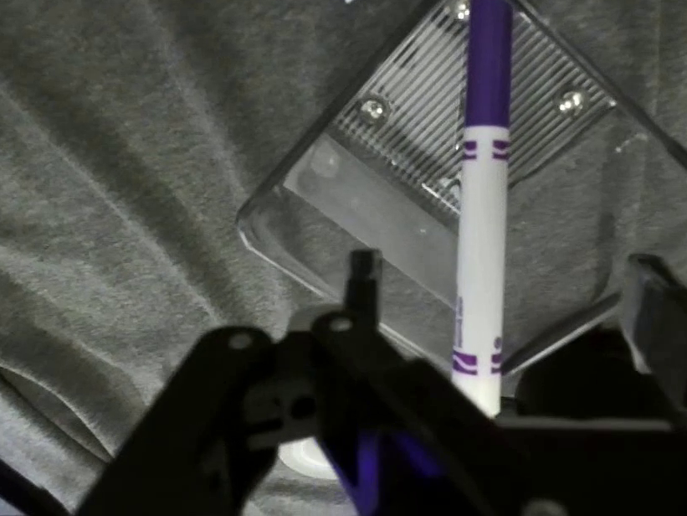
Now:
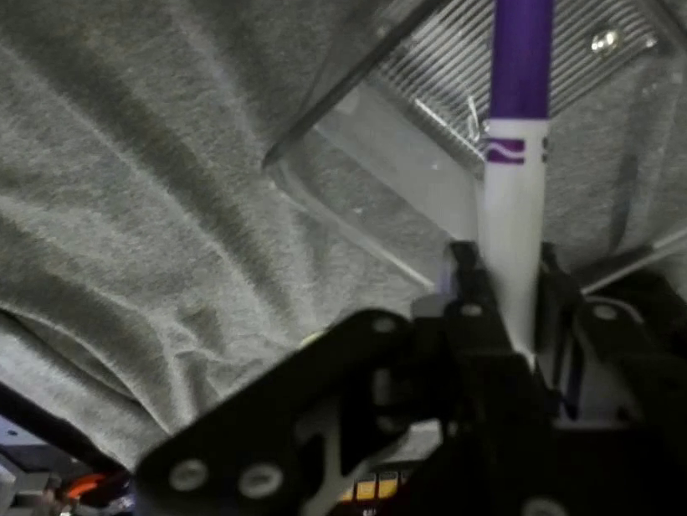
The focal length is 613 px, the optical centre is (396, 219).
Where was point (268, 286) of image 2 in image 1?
hidden
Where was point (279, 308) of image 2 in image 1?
hidden
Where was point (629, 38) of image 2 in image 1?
[594, 99]
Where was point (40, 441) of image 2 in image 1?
[16, 512]
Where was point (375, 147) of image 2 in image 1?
[358, 202]
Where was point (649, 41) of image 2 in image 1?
[612, 101]
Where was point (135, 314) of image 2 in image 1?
[121, 373]
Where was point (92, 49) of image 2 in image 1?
[93, 103]
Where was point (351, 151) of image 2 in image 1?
[335, 205]
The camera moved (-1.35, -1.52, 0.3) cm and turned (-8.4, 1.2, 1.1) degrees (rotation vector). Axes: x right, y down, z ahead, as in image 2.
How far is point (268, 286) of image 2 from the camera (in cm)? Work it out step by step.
In image 1: hidden, so can't triangulate
Depth by eye ≈ 31.8 cm
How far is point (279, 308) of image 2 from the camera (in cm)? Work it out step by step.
In image 1: hidden, so can't triangulate
Depth by eye ≈ 33.3 cm
